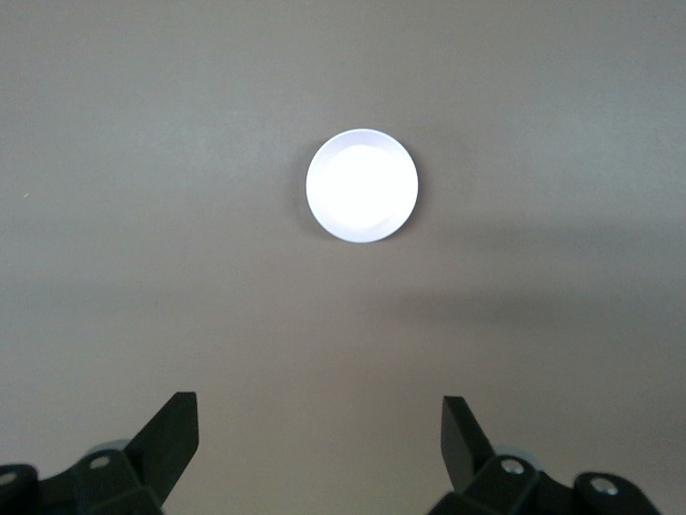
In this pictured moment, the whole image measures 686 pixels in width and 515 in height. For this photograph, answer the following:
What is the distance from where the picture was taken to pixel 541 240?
1.597 ft

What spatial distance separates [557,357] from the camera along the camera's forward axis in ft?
1.670

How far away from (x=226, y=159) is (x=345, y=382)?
0.312m

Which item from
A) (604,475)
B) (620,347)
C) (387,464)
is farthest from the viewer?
(387,464)

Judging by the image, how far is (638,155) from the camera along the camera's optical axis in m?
0.464

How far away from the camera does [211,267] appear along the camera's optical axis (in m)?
0.516

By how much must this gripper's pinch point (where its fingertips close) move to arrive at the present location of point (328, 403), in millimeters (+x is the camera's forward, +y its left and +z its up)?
(373, 13, -121)

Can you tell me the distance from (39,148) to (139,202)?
13.8 centimetres

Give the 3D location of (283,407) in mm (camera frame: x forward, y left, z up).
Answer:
(542, 82, -190)

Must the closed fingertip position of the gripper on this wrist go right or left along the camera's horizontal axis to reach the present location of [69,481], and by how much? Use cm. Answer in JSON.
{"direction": "left", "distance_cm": 5.8}

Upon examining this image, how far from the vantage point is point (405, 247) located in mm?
499

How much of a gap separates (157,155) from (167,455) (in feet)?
1.471

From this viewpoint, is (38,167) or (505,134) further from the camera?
(38,167)

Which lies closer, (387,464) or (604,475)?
(604,475)

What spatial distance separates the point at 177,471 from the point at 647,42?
57.7 centimetres

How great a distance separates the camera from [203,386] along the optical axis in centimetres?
54.4

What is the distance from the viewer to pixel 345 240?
18.47 inches

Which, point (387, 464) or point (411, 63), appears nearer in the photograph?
point (411, 63)

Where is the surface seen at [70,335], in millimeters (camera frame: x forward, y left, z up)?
(543, 364, -96)

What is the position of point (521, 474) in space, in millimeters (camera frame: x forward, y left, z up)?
(101, -43, -52)

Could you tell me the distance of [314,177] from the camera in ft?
1.521

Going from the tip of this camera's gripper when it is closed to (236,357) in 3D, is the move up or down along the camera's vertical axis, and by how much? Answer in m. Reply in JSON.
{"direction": "down", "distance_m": 0.061}

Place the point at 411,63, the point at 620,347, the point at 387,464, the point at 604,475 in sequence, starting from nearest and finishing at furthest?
the point at 604,475 → the point at 411,63 → the point at 620,347 → the point at 387,464

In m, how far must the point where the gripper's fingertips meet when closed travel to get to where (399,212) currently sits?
0.329

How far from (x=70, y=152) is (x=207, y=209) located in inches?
7.13

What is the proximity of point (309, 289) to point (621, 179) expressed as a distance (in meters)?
0.384

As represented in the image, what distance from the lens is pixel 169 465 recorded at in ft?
0.420
